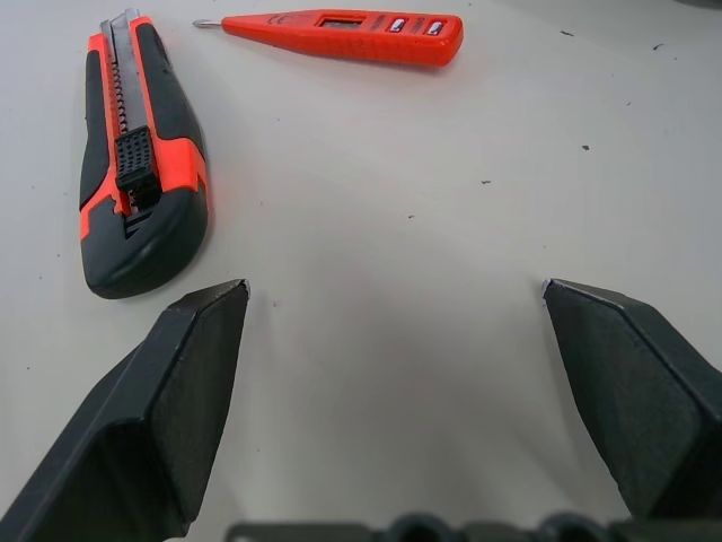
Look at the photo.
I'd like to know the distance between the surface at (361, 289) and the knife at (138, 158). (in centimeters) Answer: 7.3 cm.
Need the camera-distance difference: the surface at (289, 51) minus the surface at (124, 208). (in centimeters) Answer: 5.8 cm.
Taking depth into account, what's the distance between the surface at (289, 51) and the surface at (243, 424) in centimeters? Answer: 14.4 cm.
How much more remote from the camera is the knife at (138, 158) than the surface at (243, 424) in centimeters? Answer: 2.4 cm.
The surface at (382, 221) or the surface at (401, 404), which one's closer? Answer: The surface at (401, 404).
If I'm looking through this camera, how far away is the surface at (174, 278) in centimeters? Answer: 12.6 cm.
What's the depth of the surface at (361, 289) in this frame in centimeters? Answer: 11.4 cm.
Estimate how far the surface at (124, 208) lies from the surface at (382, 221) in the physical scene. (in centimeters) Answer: 6.9 cm.
